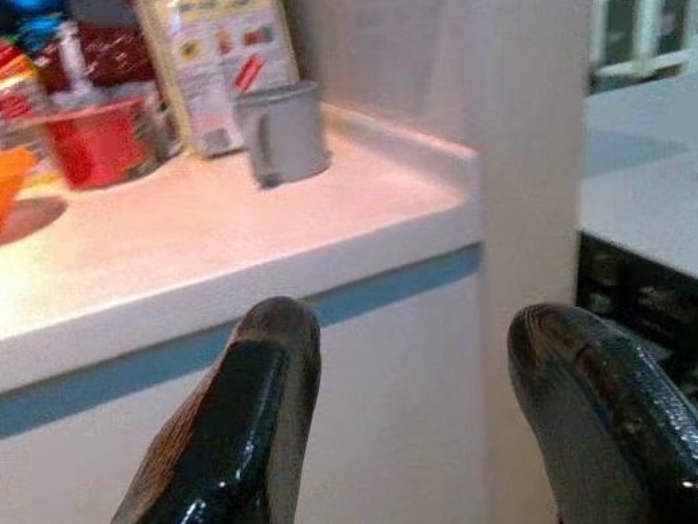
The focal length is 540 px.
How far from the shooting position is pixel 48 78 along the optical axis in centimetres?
65.5

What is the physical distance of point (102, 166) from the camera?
598 millimetres

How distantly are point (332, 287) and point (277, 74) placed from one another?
1.203 ft

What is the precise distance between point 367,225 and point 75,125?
0.370 m

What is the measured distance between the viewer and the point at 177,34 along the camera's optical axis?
59.4 centimetres

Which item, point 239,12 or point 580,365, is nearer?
point 580,365

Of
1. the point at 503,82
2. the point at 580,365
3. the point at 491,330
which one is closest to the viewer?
the point at 580,365

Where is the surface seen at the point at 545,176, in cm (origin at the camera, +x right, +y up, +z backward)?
(15.2, 6.6, -41.2)

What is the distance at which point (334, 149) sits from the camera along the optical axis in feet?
1.936

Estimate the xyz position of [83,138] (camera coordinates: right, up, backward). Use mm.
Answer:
(-277, 128, -581)

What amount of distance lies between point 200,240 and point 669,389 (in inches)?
14.81

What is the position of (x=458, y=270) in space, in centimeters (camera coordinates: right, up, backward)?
(8.6, -0.6, -42.2)

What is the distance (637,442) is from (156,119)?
68.8cm

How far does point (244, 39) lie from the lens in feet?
2.032

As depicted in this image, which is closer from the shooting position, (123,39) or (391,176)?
(391,176)

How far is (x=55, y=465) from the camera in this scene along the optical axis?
368mm

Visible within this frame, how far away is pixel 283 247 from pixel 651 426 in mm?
321

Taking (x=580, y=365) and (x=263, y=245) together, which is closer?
(x=580, y=365)

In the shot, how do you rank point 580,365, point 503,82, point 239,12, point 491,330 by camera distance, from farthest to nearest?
point 239,12 → point 491,330 → point 503,82 → point 580,365

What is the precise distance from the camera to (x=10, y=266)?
430 mm

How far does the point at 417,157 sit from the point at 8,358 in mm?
319

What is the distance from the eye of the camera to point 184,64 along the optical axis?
60.6cm

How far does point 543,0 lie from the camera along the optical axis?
1.163 ft
